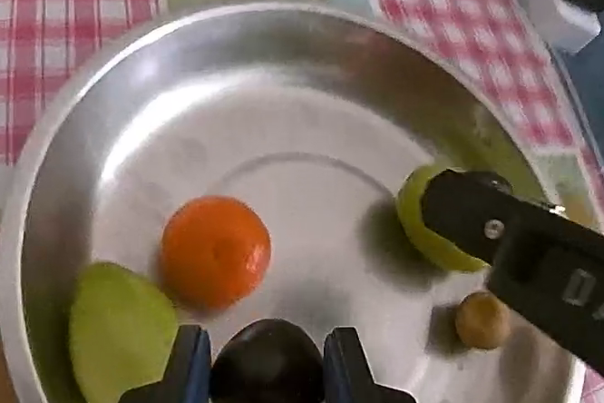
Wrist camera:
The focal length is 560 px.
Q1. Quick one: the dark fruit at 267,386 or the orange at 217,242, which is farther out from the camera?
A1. The orange

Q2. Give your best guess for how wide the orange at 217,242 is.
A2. 3.6 centimeters

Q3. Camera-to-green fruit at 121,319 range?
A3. 15.4 centimeters

